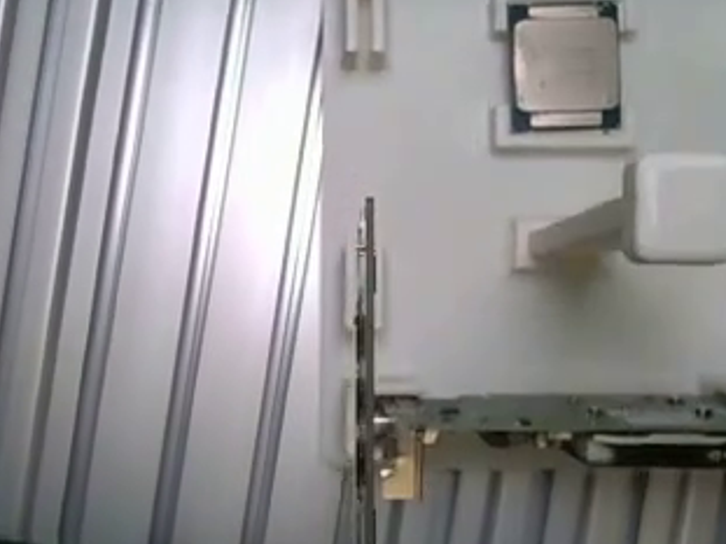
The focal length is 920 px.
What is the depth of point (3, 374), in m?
0.394
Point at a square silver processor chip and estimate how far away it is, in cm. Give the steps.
Pixel: (566, 43)
Edges: (562, 3), (566, 126)
Apparent size = √((566 − 562)² + (126 − 3)²) = 123 px
Physical size ≈ 5.1 cm
Depth = focal length × physical size / apparent size = 920 × 5.1 / 123 = 38.1 cm
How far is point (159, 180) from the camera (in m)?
0.395
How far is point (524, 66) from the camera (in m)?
0.374
